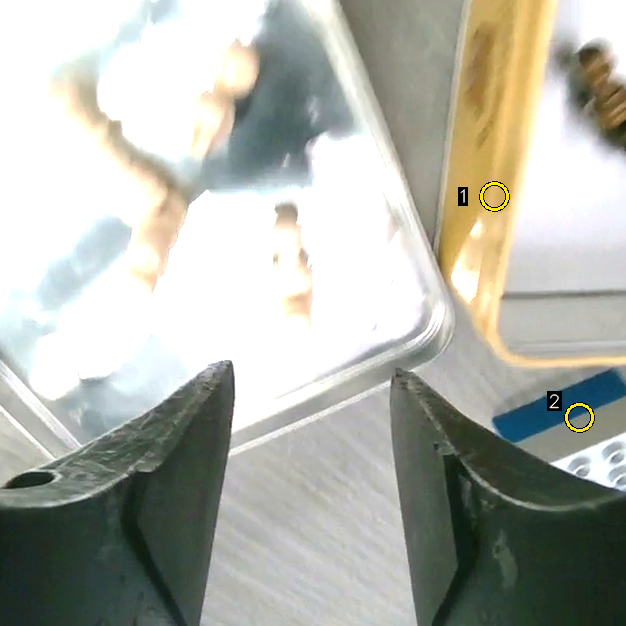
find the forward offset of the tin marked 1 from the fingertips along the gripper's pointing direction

Approx. 5.5 centimeters.

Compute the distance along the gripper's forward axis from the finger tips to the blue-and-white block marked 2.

Approx. 4.6 centimeters.

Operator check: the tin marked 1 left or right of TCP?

Right.

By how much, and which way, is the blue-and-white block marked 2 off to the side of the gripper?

12.3 centimeters to the right.

